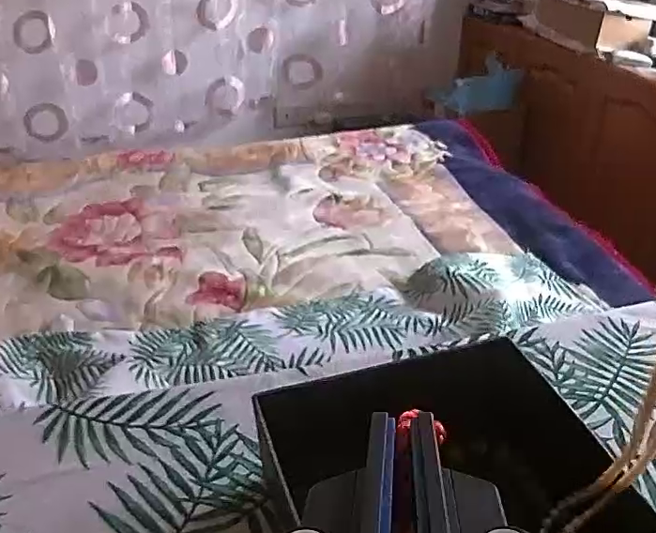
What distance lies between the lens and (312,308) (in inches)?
32.81

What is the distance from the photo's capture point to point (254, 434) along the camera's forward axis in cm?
29.1

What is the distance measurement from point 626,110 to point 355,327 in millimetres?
1158

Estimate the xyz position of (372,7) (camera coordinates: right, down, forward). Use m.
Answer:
(0.139, -0.944, 1.958)

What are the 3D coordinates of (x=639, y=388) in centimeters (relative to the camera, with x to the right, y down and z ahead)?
(19.1, 7.5, 31.4)

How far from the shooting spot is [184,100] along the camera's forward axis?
76.80 inches

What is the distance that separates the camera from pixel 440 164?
4.301 feet

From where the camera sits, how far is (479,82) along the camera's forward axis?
1785 mm

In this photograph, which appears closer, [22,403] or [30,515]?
[30,515]

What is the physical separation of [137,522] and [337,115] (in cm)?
202.3

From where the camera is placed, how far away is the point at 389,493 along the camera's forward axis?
3.70 inches

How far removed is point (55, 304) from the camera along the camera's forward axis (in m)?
0.827

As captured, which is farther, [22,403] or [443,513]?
[22,403]

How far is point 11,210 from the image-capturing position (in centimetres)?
108.4

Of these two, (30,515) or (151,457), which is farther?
(151,457)

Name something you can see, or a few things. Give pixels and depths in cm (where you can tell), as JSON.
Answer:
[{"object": "black open-topped box", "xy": [497, 399], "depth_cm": 26.9}, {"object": "palm-leaf bedsheet", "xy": [27, 493], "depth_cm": 25.1}, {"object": "red cord bracelet", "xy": [405, 521]}, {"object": "floral quilt", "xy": [121, 249], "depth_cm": 97.8}]

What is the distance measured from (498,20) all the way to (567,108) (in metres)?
0.536

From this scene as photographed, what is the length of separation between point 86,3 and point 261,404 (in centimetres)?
186.0
